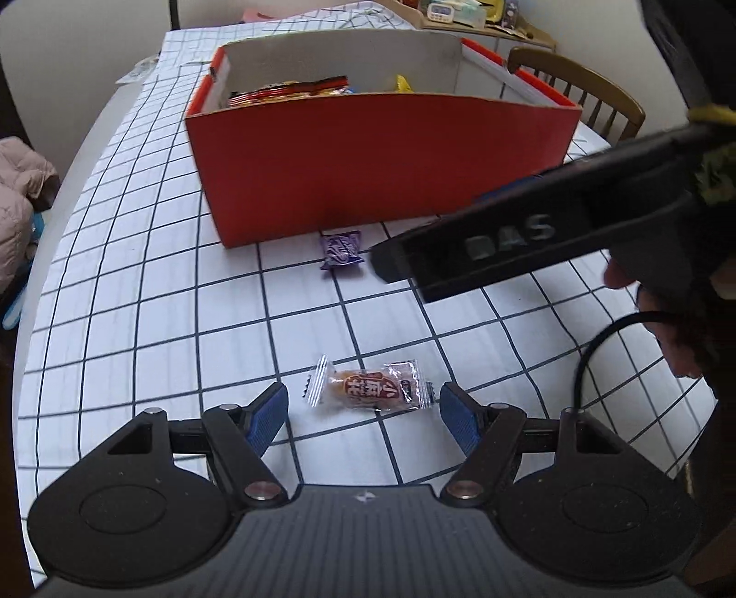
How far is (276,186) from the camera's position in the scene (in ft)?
0.671

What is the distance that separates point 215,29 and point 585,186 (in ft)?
3.353

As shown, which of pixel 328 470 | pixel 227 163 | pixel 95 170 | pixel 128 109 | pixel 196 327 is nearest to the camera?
pixel 328 470

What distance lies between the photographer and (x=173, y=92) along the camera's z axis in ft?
1.481

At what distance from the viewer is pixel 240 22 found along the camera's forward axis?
0.725m

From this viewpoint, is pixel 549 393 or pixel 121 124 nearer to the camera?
pixel 549 393

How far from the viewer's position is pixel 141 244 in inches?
9.46

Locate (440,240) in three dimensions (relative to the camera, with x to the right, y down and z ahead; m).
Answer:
(0.023, -0.020, 0.101)

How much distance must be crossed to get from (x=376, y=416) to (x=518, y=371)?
0.299 ft

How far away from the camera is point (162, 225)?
0.253 meters

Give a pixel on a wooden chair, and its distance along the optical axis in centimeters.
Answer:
(582, 83), 70.8 centimeters

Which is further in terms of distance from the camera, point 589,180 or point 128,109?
point 128,109

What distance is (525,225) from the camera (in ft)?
0.270

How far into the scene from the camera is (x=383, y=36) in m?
0.296

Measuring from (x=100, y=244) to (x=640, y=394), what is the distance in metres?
0.457

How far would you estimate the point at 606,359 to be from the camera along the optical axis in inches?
7.81

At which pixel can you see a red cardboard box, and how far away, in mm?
(382, 166), 211 mm

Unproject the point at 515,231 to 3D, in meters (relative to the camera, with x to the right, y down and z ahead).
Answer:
(0.041, -0.020, 0.085)

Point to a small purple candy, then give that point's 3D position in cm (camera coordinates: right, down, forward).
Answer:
(342,250), at (-1.5, -3.7, 22.6)

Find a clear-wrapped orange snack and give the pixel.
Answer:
(368, 387)

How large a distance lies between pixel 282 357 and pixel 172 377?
0.071 meters
